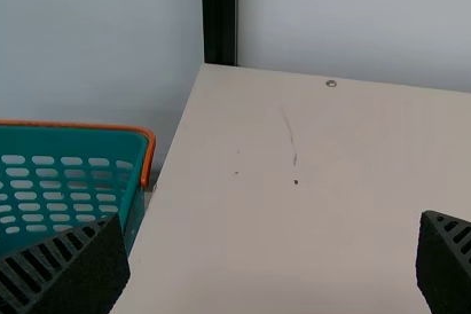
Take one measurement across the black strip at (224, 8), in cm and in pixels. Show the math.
Real size ≈ 3.9 cm
Edge pixels: (203, 8), (236, 8)
Size in pixels = 236 - 203 = 33 px
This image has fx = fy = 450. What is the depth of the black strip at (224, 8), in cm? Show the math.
Distance from the camera = focal length × real size / size in pixels = 450 × 3.9 / 33 = 53.2 cm
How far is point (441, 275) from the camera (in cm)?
11.1
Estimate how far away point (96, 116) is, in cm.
67.9
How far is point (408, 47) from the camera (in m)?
0.60
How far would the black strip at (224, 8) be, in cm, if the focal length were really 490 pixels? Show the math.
Distance from the camera = focal length × real size / size in pixels = 490 × 3.9 / 33 = 57.9 cm
